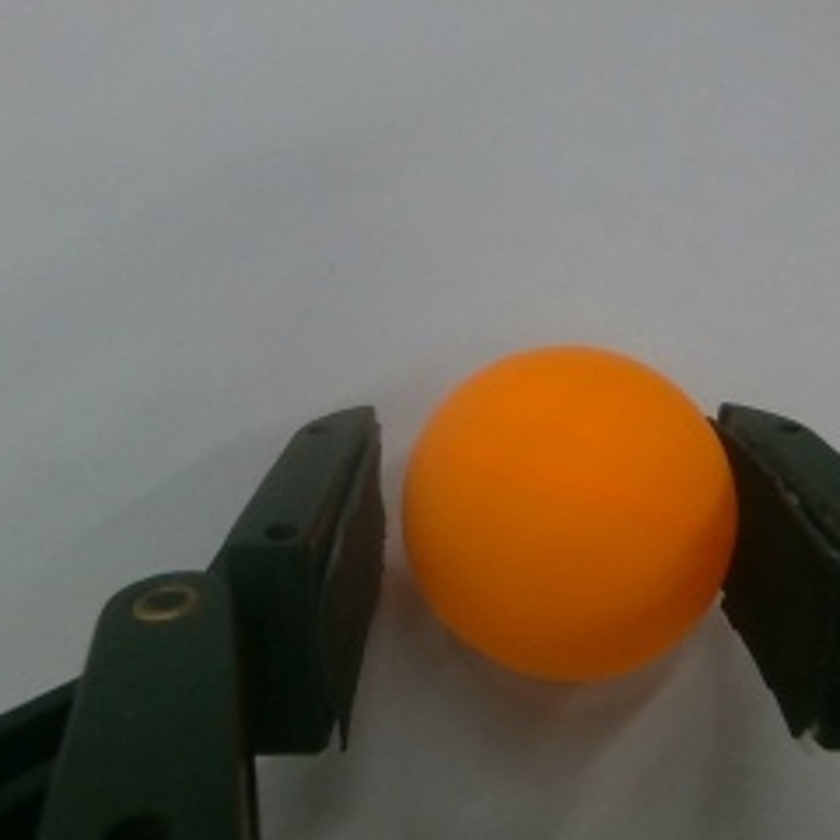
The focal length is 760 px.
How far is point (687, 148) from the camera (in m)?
0.155
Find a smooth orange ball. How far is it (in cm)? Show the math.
Pixel: (568, 516)
Edges: (420, 438), (717, 587)
Apparent size = sqrt((717 - 420)^2 + (587 - 438)^2) = 332 px
Actual size: about 3.3 cm
Distance from the camera = focal length * actual size / apparent size = 760 * 3.3 / 332 = 7.6 cm
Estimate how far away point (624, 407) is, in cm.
7.4
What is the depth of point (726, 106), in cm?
16.2
